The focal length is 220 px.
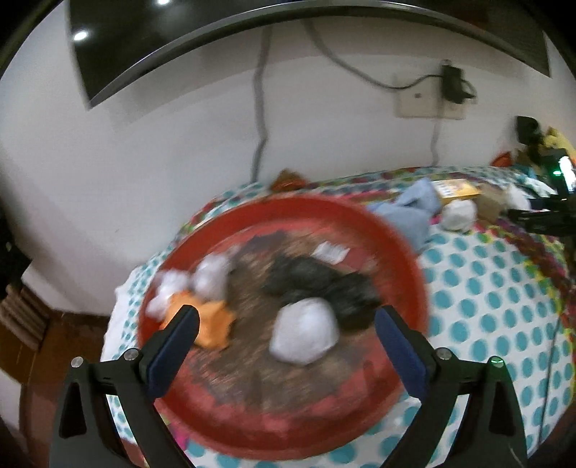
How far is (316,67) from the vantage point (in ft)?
0.893

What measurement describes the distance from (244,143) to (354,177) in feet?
0.708

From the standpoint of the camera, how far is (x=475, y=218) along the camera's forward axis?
0.234m

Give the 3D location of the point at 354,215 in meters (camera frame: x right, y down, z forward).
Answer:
(0.087, -0.037, 0.277)

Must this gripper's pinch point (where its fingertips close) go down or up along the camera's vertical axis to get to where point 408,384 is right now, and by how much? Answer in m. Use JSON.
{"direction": "down", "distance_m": 0.020}

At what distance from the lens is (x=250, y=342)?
0.214 metres

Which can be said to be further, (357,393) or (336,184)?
(336,184)

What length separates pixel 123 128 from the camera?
1.033 feet

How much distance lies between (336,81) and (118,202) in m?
0.555

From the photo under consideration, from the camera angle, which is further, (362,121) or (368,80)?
(362,121)

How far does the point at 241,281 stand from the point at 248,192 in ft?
0.601

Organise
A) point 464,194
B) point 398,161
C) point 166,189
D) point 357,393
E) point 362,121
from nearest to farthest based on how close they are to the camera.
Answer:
point 357,393 → point 464,194 → point 362,121 → point 398,161 → point 166,189

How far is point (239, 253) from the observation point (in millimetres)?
310

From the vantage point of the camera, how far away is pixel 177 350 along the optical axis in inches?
3.08

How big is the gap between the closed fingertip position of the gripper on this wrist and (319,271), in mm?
97

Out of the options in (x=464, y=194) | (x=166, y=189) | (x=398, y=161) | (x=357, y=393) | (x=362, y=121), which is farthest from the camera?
(x=166, y=189)

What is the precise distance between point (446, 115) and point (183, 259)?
0.539 meters

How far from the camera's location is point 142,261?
58.8 cm

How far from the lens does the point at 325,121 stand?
0.340m

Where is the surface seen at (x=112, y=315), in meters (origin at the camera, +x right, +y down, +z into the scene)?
(-0.493, 0.199, 0.459)

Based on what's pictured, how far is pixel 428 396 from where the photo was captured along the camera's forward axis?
0.150ft

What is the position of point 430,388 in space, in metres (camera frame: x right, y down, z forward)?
(0.047, 0.048, 0.050)

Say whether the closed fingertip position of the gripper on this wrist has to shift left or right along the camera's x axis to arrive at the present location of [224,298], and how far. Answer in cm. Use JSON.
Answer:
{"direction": "left", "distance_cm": 7.3}

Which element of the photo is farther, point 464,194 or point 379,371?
point 464,194

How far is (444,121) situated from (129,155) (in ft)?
2.151

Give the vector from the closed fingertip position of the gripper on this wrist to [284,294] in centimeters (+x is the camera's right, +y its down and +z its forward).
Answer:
(-0.2, 1.9, 10.5)

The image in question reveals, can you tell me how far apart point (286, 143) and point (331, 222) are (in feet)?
0.572
